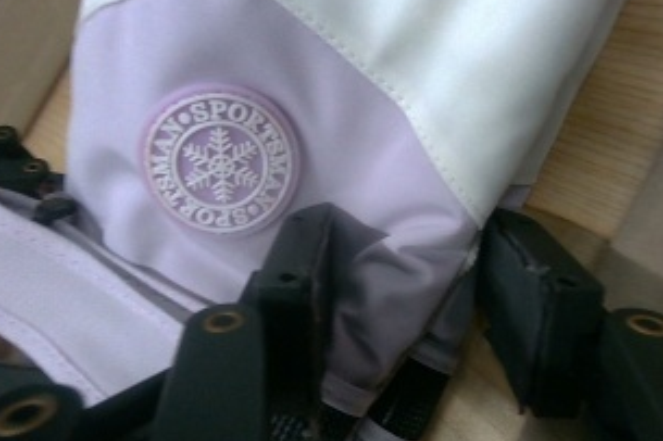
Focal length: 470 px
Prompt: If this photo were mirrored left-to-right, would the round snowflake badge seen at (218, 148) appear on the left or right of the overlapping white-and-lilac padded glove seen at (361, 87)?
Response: Right.

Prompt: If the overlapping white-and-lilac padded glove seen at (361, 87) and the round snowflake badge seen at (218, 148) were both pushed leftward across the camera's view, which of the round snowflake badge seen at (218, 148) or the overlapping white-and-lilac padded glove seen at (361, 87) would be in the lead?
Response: The round snowflake badge.

